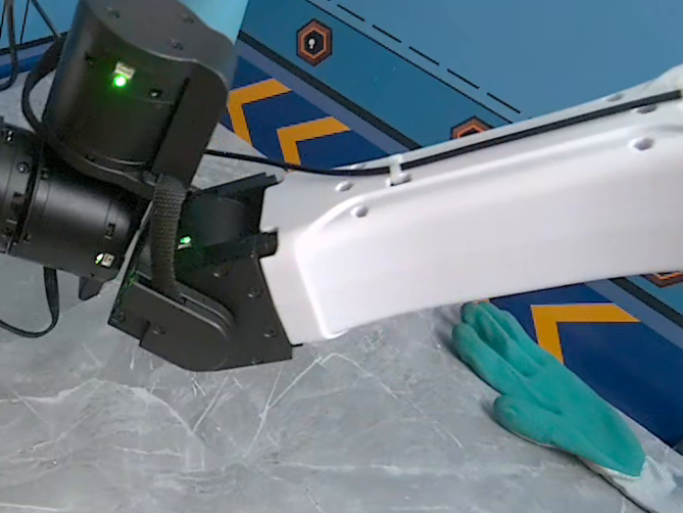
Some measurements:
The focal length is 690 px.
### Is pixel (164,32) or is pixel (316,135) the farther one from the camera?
Pixel (316,135)

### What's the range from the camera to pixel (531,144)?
303 millimetres

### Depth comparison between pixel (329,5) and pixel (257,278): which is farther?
Pixel (329,5)

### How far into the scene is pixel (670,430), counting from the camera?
835 millimetres

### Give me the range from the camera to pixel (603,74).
744 millimetres

